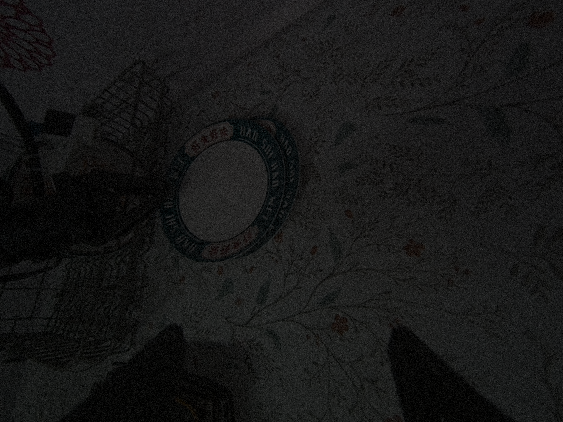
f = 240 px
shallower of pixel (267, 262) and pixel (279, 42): pixel (267, 262)
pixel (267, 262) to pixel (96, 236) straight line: 185mm
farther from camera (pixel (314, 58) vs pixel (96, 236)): pixel (314, 58)
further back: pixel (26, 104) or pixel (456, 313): pixel (26, 104)
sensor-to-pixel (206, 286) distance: 321mm
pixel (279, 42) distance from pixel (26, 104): 623mm
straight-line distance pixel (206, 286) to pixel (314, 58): 322mm
